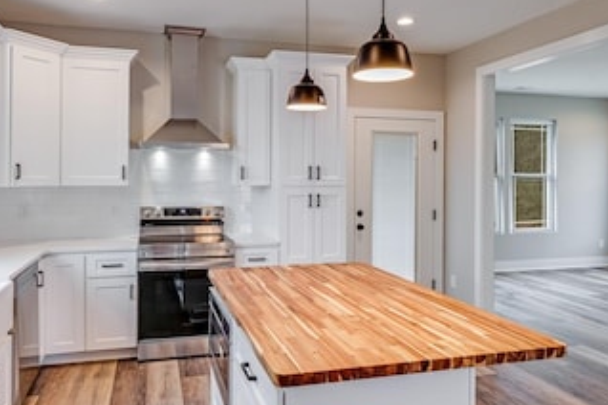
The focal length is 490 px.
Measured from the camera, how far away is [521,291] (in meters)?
6.43

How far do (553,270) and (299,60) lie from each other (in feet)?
18.9

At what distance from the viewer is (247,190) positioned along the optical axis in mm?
4720

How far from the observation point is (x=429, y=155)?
5.30 metres

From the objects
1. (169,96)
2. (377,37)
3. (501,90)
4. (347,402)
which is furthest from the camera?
(501,90)

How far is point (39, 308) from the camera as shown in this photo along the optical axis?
3.54 meters

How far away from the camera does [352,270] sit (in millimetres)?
2871

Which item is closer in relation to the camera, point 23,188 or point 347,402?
point 347,402

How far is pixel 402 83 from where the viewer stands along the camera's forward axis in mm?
5150

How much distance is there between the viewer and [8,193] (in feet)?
13.4

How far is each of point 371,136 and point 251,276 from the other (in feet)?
9.54

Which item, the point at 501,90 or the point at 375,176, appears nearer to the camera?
the point at 375,176

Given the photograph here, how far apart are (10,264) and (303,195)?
2.34 metres

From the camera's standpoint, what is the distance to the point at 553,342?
5.32ft

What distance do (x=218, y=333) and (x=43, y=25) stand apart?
3.31 metres

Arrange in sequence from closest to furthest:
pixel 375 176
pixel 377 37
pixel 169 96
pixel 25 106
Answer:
1. pixel 377 37
2. pixel 25 106
3. pixel 169 96
4. pixel 375 176

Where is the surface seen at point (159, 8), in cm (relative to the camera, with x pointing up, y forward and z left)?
(156, 379, 116)

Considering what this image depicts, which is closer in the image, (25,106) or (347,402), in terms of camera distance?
(347,402)

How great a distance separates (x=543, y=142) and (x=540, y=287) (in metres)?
2.49

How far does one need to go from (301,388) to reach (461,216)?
155 inches

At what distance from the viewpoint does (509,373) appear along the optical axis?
382 centimetres

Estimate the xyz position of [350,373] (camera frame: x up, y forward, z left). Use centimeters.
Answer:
(-47, 141, -12)

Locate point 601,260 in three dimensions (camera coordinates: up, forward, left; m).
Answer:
(-0.90, 8.21, -4.74)
